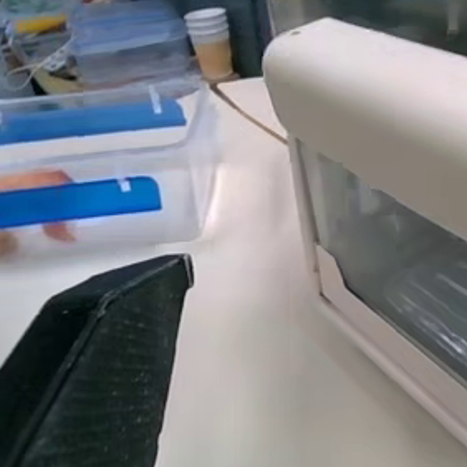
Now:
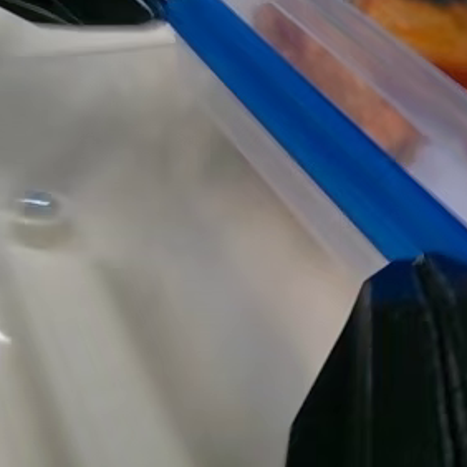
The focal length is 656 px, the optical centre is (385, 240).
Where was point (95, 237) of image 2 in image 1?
out of view
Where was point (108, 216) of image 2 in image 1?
out of view
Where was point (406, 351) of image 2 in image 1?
on the gripper
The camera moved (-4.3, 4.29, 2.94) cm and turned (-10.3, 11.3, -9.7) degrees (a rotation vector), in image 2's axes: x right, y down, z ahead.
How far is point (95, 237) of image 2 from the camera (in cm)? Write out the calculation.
Same point in image 1: out of view, so can't triangulate
Estimated depth ≈ 19.9 cm
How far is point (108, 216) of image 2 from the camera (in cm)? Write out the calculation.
Same point in image 1: out of view, so can't triangulate
Estimated depth ≈ 20.7 cm
